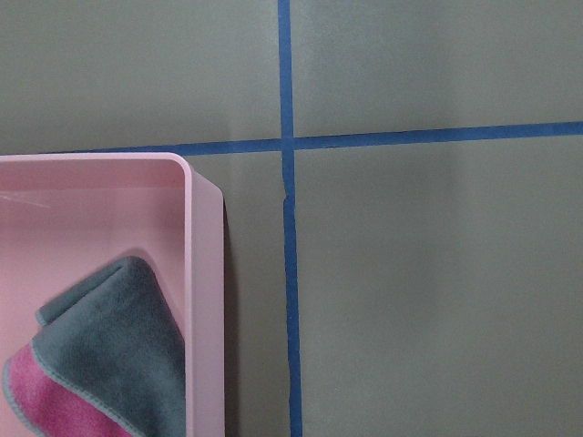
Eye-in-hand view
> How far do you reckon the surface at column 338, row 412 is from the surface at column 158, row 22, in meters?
Approximately 0.36 m
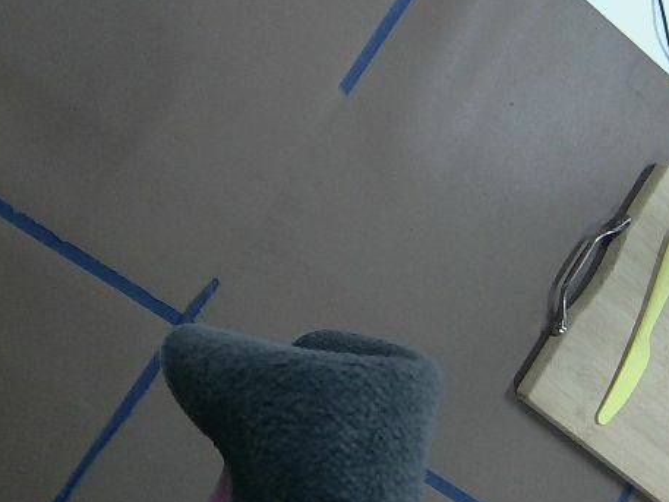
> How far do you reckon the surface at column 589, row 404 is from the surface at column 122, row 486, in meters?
Approximately 0.37 m
